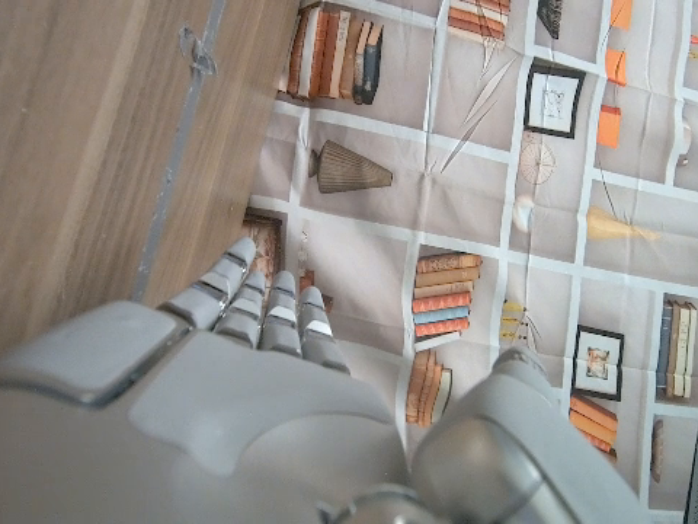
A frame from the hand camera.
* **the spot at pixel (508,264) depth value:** 55.6 cm
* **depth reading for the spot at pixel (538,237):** 56.8 cm
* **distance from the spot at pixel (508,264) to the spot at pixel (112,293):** 54.9 cm
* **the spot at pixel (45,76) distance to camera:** 11.6 cm
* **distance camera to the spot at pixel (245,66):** 33.4 cm
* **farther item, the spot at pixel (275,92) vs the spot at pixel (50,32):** the spot at pixel (275,92)
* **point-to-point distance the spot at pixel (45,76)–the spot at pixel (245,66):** 25.0 cm
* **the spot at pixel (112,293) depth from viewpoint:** 18.9 cm
